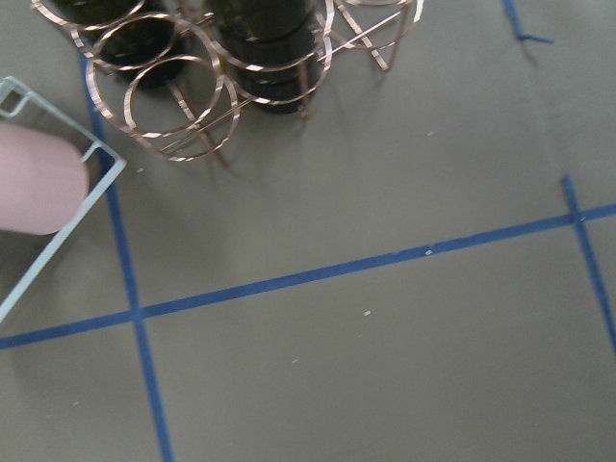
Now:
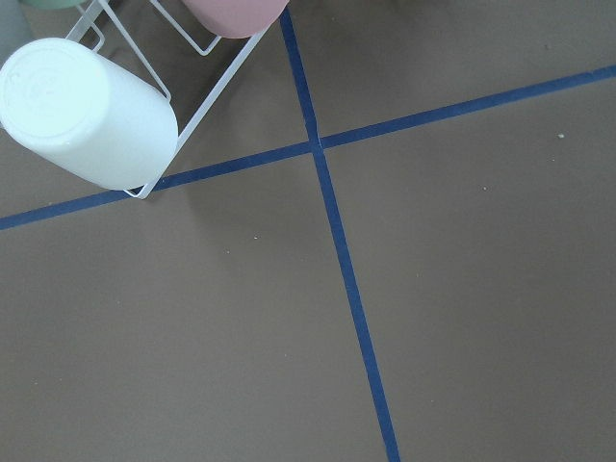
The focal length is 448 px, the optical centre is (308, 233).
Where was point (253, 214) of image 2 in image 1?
[73, 381]
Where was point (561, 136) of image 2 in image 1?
[367, 313]
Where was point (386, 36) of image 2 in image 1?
[206, 213]
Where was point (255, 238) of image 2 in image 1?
[73, 404]
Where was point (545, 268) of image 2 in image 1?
[347, 438]
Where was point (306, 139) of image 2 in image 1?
[127, 308]
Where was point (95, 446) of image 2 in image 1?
out of view
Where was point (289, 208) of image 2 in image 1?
[107, 376]
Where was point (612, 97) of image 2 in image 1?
[414, 276]
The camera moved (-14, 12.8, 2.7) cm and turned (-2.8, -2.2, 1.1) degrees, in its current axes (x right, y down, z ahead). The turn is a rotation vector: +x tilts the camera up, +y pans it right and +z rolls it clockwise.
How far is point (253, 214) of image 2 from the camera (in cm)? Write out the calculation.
Match in image 1: (73, 381)
Lens distortion: small
Corrected for the turn = (73, 381) rotated by (2.8, 2.2, -1.1) degrees = (100, 359)
Disparity in x = 100 - 253 = -153 px
Pixels from centre = 100 - 308 = -208 px
Depth = (focal length * move right - pixels from centre * move ahead) / disparity = (448 * (-14) - (-208) * 2.7) / (-153) = (-6272 - (-561.6)) / (-153) = -5710.4 / (-153) = 37.3 cm
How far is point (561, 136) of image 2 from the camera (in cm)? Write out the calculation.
Match in image 1: (367, 313)
Lens distortion: small
Corrected for the turn = (367, 313) rotated by (2.8, 2.2, -1.1) degrees = (385, 290)
Disparity in x = 385 - 561 = -176 px
Pixels from centre = 385 - 308 = 77 px
Depth = (focal length * move right - pixels from centre * move ahead) / disparity = (448 * (-14) - 77 * 2.7) / (-176) = (-6272 - 207.9) / (-176) = -6479.9 / (-176) = 36.8 cm
